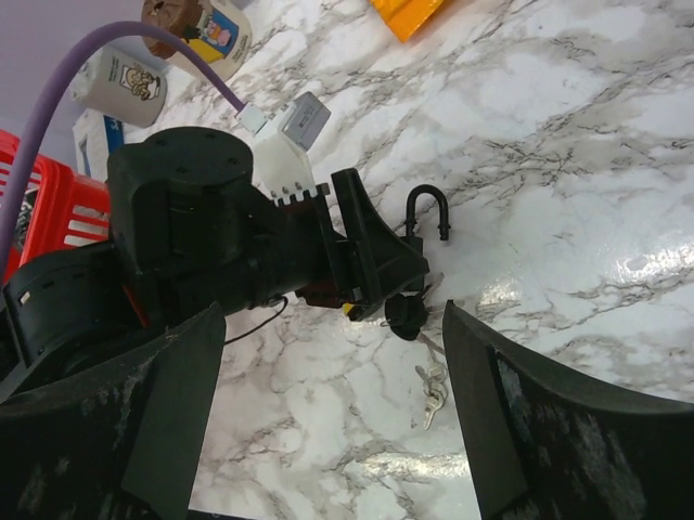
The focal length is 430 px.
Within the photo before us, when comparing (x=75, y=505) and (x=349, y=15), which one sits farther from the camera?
(x=349, y=15)

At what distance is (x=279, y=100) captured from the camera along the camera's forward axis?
0.571 metres

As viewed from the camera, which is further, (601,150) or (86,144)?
(86,144)

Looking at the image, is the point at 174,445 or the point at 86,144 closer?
the point at 174,445

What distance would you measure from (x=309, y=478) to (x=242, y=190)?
0.375m

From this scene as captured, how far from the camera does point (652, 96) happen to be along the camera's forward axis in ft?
1.087

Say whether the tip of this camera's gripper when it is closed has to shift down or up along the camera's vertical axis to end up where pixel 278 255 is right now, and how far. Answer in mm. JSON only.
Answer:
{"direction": "up", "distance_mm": 25}

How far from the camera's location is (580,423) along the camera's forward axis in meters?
0.061

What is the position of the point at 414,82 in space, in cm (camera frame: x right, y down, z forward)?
(7.0, -19.2, 45.4)

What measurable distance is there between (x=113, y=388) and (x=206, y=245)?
15.7 centimetres

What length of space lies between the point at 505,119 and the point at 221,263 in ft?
0.972

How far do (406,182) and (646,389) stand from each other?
27.5 cm

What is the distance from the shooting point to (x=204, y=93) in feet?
2.187

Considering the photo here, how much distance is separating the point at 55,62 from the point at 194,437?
2.739 ft

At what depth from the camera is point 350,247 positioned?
0.313 meters

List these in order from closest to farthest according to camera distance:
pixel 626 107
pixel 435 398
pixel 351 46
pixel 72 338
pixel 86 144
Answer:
pixel 72 338
pixel 626 107
pixel 435 398
pixel 351 46
pixel 86 144

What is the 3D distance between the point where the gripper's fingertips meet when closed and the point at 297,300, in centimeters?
36.7

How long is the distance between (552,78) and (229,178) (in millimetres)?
315

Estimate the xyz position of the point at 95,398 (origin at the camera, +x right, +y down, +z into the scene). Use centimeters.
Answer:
(-4.6, 2.5, 7.6)

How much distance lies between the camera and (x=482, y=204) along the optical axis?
15.70 inches

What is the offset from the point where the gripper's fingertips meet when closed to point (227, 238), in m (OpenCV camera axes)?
(-0.061, -0.033, 0.085)

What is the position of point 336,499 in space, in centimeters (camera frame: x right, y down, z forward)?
(-1.4, 25.3, 44.9)

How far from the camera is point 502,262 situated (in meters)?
0.382

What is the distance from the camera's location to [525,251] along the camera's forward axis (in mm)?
372

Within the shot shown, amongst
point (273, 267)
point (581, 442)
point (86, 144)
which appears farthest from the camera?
point (86, 144)

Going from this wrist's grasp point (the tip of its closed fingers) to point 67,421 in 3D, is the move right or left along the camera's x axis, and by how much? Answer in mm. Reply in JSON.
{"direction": "left", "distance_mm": 39}

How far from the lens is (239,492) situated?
529 mm
